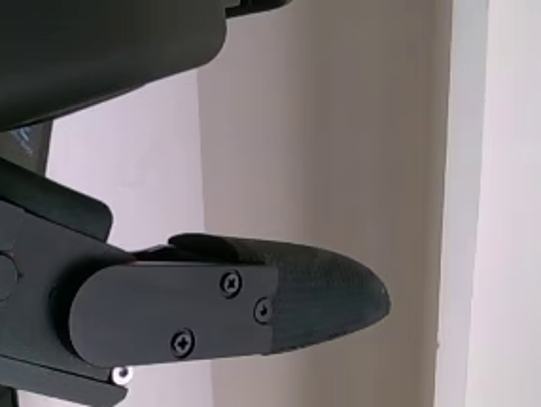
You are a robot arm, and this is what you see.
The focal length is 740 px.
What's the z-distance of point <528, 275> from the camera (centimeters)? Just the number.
56.4
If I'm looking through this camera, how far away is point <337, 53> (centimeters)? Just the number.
53.2
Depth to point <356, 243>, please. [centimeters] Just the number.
57.4
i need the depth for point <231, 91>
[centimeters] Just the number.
54.5
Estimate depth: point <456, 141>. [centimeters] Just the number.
51.9
